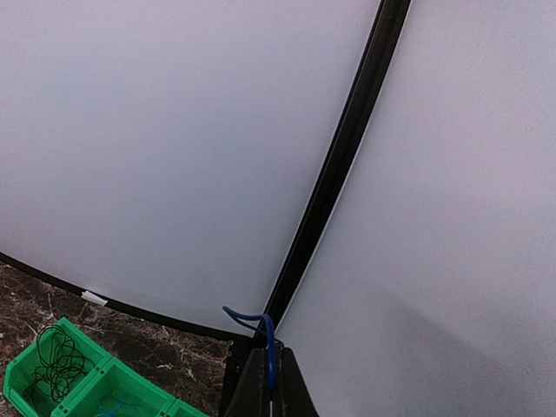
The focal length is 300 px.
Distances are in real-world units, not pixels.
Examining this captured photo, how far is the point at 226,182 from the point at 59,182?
314mm

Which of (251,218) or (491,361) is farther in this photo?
(251,218)

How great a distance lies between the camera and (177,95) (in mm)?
375

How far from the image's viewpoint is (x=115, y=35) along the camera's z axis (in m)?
0.328

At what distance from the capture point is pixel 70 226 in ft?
1.609

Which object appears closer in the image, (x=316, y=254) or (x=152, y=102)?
(x=152, y=102)

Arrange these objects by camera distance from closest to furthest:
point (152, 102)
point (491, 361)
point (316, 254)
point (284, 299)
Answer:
1. point (491, 361)
2. point (152, 102)
3. point (316, 254)
4. point (284, 299)

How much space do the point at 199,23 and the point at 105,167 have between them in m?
0.265

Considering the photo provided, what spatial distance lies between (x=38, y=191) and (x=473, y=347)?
655mm

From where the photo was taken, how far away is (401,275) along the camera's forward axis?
0.205 metres

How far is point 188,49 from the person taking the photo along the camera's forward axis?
34.3 centimetres

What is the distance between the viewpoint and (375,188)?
295 millimetres

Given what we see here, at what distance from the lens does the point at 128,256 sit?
1.699ft

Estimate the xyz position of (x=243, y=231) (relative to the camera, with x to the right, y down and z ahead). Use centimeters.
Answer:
(-4.2, 3.6, 48.0)

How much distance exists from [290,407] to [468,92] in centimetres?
21.2

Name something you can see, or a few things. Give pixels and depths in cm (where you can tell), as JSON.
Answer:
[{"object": "black cable coil", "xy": [56, 356]}, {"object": "green three-compartment bin", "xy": [87, 385], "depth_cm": 32.5}]

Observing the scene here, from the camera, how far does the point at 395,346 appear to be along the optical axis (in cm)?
18.3

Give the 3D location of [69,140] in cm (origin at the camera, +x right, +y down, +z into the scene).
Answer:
(-32.9, -11.4, 40.6)
